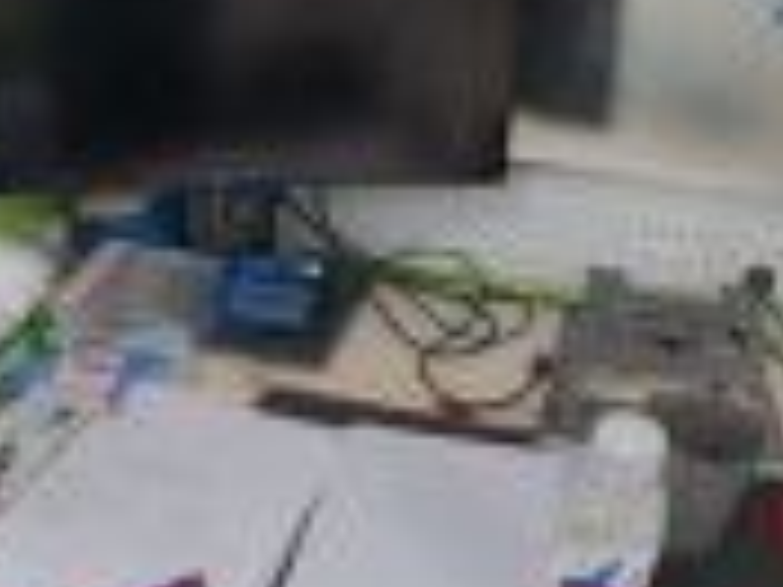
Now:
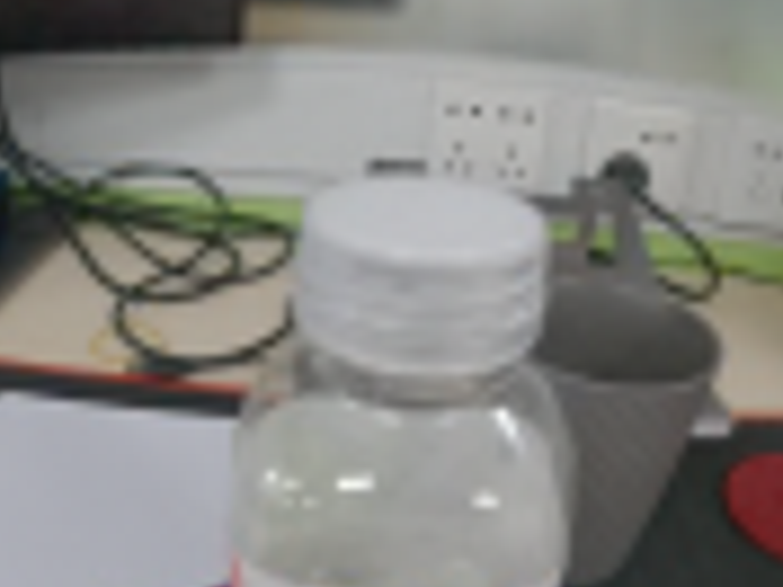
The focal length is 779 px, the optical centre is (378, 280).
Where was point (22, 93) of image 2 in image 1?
[330, 187]
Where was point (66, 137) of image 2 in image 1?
[366, 223]
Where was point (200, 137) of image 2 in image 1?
[466, 231]
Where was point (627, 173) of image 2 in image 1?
[759, 280]
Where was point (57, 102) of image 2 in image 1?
[359, 196]
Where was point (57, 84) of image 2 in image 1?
[359, 184]
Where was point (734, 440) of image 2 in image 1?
out of view
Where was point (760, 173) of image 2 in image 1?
out of view
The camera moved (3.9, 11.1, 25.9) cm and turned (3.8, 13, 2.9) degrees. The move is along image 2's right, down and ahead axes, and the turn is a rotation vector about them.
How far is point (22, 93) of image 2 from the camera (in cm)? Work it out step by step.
In image 1: (330, 187)
Lens distortion: too large to triangulate
Depth by eye ≈ 56.7 cm
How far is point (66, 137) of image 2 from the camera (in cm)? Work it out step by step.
In image 1: (366, 223)
Lens distortion: too large to triangulate
Depth by eye ≈ 58.3 cm
